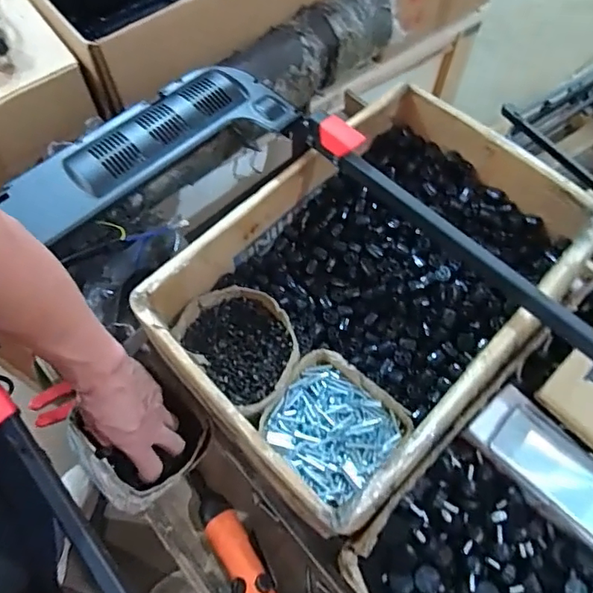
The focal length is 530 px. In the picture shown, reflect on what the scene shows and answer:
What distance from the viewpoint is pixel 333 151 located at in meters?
0.65

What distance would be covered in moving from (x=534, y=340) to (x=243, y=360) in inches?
14.21

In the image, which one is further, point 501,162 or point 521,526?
point 501,162

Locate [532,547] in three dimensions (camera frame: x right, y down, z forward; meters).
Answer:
(0.266, 0.280, 0.632)

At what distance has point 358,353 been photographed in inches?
28.77

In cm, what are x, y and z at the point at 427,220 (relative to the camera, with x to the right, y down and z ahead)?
(15.4, -9.2, 61.9)

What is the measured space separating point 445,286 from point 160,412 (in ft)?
1.36

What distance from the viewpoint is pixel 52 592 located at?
90.1 centimetres

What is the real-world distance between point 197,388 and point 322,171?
0.35 m

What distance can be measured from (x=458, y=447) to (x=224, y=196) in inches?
26.89

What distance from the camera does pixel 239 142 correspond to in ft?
2.53

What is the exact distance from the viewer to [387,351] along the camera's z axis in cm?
71.8

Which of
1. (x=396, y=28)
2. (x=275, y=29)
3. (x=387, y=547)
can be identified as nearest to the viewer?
(x=387, y=547)

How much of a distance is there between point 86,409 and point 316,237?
0.40 meters

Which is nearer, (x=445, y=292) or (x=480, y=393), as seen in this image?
(x=480, y=393)

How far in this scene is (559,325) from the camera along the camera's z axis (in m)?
0.57

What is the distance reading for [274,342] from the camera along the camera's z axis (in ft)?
2.35

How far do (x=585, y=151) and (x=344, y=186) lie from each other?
1.36 m

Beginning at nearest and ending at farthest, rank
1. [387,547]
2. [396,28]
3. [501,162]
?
1. [387,547]
2. [501,162]
3. [396,28]

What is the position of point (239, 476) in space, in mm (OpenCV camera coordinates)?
(-79, 240, 741)

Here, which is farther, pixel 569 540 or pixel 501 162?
pixel 501 162

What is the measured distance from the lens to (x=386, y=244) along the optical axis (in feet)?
2.54

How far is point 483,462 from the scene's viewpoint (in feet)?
2.20
